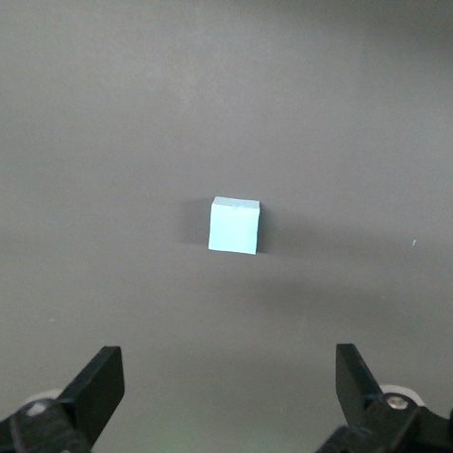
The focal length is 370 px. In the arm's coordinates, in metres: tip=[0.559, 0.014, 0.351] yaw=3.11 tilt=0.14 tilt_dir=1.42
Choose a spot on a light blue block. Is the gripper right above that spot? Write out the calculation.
Light blue block: at (235, 217)
Where the gripper would land: (249, 228)
Offset right in the picture ≈ -0.016 m
Offset up in the picture ≈ 0.013 m
Picture right, in the arm's axes = (cos(yaw), sin(yaw)) = (cos(3.11), sin(3.11)) = (-1.000, 0.032)
Picture up, in the arm's axes = (-sin(yaw), cos(yaw)) = (-0.032, -1.000)
Move = offset right × picture right + offset up × picture up = -0.016 × (-1.000, 0.032) + 0.013 × (-0.032, -1.000) = (0.016, -0.014) m
Goal = tip + move = (0.559, 0.014) + (0.016, -0.014) = (0.575, 0.000) m
Distance to move = √(0.016² + (-0.014)²) = 0.021 m
Lined up (within 0.02 m)? 0.021 ≥ 0.02, so no
